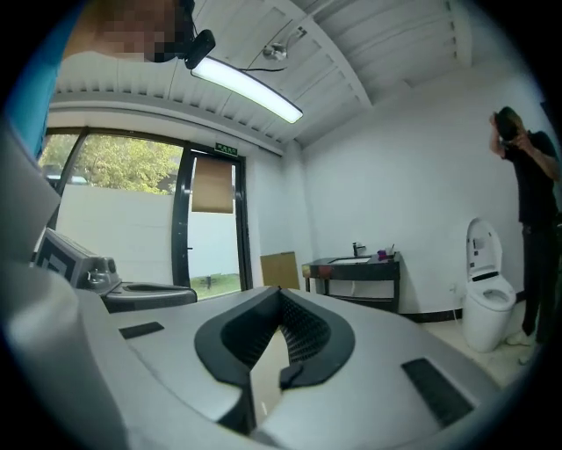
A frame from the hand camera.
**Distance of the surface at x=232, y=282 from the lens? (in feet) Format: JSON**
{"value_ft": 6}

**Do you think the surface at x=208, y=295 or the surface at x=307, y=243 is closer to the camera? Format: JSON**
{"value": "surface at x=208, y=295"}

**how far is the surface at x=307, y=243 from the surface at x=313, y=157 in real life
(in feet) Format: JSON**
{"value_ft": 5}

